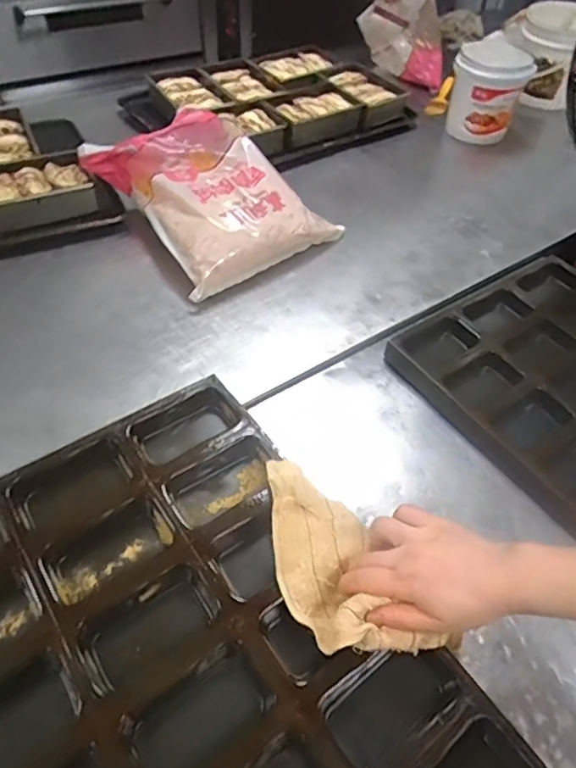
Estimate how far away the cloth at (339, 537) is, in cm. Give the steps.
Endpoints: (268, 461), (432, 649)
Actual size: about 23.2 cm
Size in pixels = sqrt((432 - 268)^2 + (649 - 461)^2) = 249 px
Focal length: about 550 px
Depth = focal length * actual size / size in pixels = 550 * 23.2 / 249 = 51.2 cm
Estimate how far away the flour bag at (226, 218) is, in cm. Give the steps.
Endpoints: (78, 150), (343, 234)
Actual size: about 47.7 cm
Size in pixels = sqrt((343 - 78)^2 + (234 - 150)^2) = 278 px
Depth = focal length * actual size / size in pixels = 550 * 47.7 / 278 = 94.4 cm
